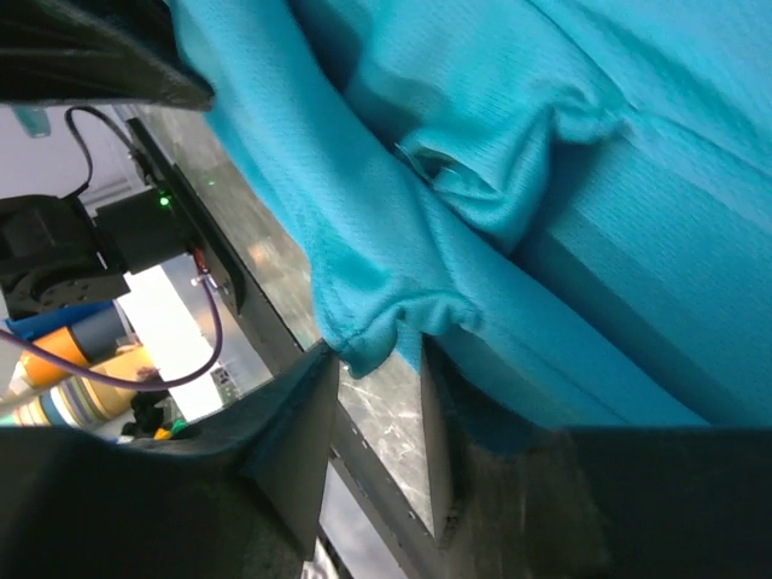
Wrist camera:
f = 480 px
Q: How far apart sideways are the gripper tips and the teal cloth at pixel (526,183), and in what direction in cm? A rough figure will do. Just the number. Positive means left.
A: -3
